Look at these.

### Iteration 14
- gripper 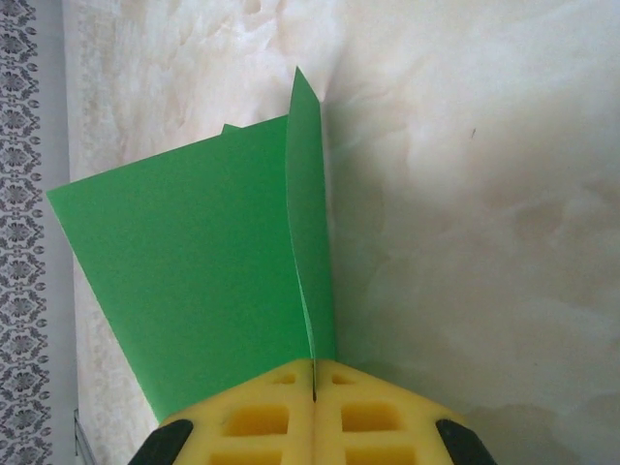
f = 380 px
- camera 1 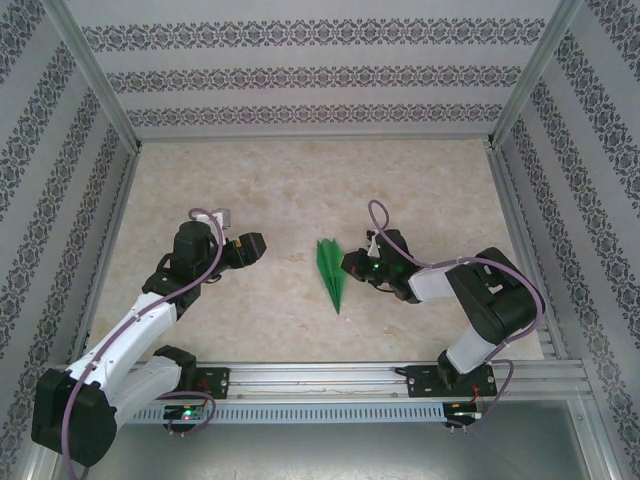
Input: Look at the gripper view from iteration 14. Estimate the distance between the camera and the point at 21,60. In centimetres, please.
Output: 60.6 centimeters
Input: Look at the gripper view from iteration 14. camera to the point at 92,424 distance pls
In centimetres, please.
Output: 49.5 centimeters

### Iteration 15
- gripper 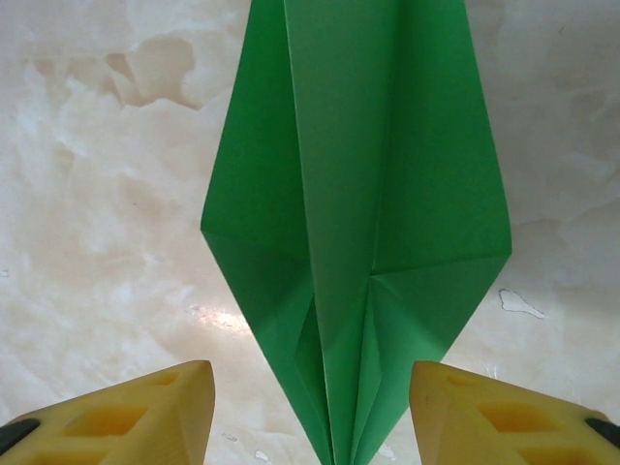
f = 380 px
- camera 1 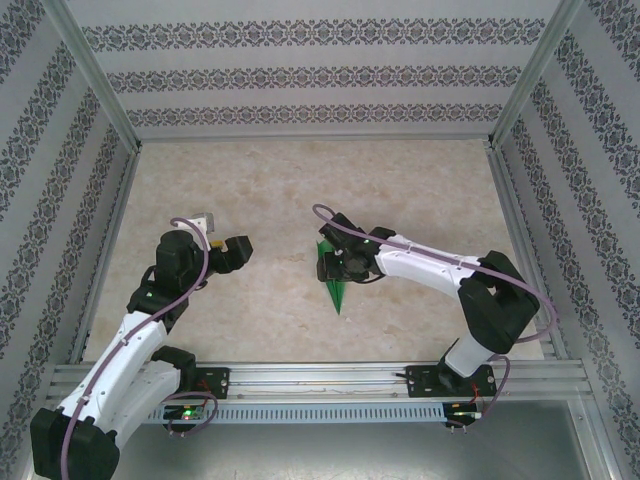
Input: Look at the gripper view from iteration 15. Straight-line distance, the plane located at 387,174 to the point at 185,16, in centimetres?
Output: 9.8 centimeters
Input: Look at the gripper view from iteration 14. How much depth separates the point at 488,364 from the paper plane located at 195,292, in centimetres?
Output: 2.5 centimeters
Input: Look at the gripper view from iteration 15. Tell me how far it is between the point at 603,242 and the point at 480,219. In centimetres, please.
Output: 5.2 centimeters
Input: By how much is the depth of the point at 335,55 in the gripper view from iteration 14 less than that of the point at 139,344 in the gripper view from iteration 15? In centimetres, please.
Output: 5.7 centimeters
